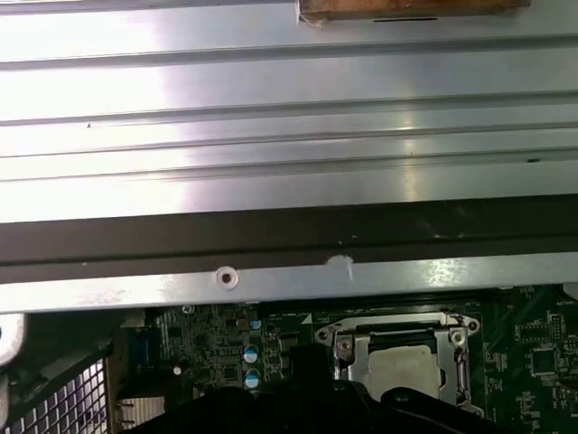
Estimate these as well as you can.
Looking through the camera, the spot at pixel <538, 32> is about 248 mm away.
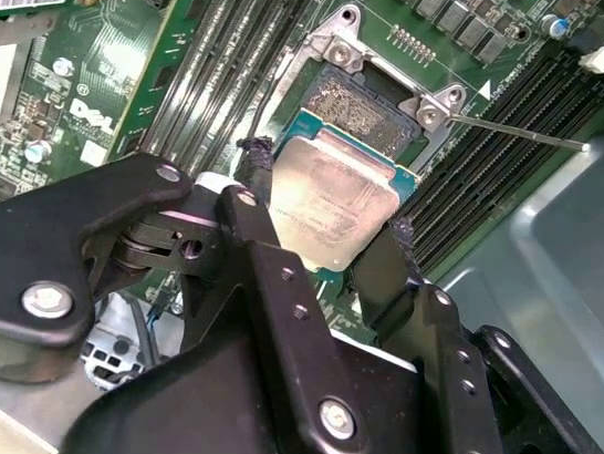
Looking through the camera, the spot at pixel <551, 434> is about 91 mm away.
